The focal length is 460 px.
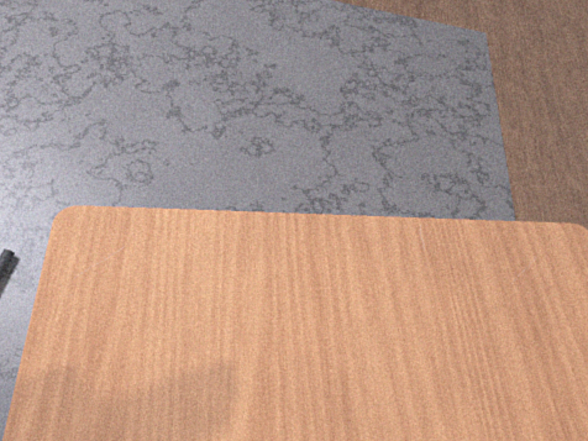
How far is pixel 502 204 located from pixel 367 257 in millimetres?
134

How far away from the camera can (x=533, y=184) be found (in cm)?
136.7

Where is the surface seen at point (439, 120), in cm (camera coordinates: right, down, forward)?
(13.2, -9.1, 42.4)

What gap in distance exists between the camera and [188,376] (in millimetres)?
272

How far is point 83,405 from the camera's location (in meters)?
0.254

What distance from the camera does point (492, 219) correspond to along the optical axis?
0.373 metres

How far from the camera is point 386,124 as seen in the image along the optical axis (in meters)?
0.411

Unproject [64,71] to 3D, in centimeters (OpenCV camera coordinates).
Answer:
(-19.0, -12.4, 38.6)

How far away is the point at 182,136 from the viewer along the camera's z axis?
36.8 cm

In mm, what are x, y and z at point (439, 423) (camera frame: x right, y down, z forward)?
(90, 126, 280)

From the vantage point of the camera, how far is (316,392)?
0.278 metres

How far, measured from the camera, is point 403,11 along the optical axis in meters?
1.723

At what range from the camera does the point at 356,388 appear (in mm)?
283

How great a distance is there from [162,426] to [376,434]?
0.126 m
